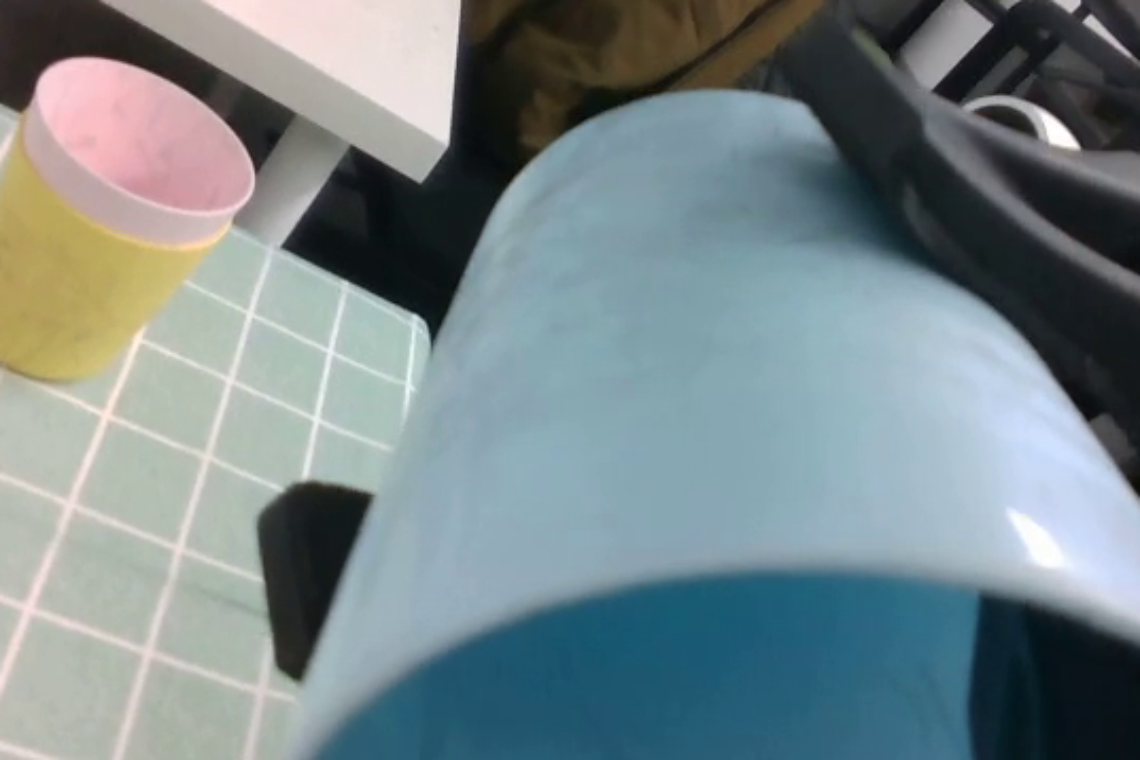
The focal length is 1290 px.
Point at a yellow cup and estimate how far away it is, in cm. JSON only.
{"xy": [94, 219], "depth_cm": 41.9}
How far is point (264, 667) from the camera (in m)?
0.444
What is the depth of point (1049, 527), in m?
0.084
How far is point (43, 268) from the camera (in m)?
0.435
